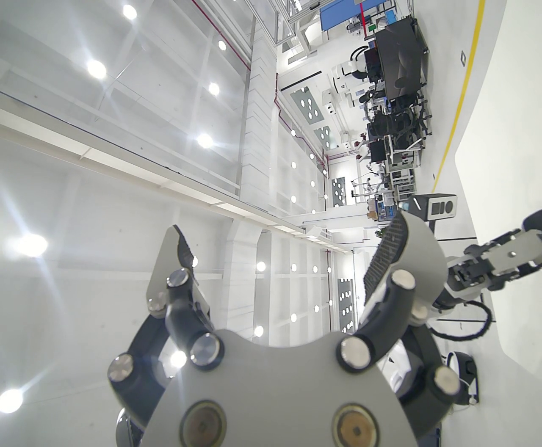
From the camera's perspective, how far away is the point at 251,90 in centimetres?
513.3

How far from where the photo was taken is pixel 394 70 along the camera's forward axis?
118.82 inches

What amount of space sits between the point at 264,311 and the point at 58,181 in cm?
410.8

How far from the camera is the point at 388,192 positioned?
558.5cm

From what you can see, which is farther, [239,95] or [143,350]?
[239,95]

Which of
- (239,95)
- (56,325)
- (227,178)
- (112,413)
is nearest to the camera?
(56,325)

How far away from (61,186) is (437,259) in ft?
11.201

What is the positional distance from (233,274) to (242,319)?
892 millimetres

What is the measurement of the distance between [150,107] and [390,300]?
4.167m

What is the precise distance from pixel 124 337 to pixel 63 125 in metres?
2.729

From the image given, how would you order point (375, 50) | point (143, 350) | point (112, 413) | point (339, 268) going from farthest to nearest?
1. point (339, 268)
2. point (375, 50)
3. point (112, 413)
4. point (143, 350)

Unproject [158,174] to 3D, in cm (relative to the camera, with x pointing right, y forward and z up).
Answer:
(-156.1, 276.3, 55.6)

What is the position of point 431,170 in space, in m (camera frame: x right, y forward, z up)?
(3.172, 3.905, 0.879)

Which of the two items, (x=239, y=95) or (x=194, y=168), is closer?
(x=194, y=168)

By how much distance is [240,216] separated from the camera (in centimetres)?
420.3

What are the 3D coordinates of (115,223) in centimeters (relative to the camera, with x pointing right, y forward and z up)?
(-215.2, 270.5, -11.9)

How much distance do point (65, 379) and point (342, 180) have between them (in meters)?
7.583

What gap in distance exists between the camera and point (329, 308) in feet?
22.152

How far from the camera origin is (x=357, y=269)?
651.5cm

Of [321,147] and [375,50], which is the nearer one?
[375,50]

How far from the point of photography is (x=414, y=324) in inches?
2.82

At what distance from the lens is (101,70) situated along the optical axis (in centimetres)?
270.0

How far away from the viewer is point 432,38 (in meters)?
2.439
